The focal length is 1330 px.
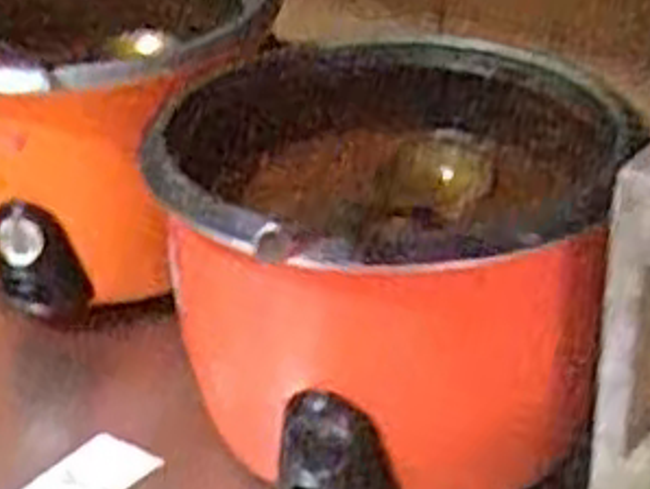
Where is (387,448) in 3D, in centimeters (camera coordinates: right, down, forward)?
(3.3, 11.2, 73.9)

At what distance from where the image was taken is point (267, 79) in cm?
85.2

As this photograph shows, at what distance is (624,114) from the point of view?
0.77 meters

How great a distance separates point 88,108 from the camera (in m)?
0.83

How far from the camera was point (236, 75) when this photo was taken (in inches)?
33.46

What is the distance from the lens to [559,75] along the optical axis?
0.78 m

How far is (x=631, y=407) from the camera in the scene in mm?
711

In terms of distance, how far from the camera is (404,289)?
2.206ft

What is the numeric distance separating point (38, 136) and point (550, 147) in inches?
12.96

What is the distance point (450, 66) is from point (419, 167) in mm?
65

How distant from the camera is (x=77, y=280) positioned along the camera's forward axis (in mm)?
900

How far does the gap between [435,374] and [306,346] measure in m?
0.07

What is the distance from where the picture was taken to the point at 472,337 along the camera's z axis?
2.230 ft

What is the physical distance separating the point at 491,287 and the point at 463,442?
0.362 feet

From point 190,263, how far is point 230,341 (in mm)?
51

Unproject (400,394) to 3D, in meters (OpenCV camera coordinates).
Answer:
(0.040, 0.080, 0.719)

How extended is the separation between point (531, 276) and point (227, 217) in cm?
15.7

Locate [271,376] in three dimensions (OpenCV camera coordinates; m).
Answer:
(-0.030, 0.073, 0.738)
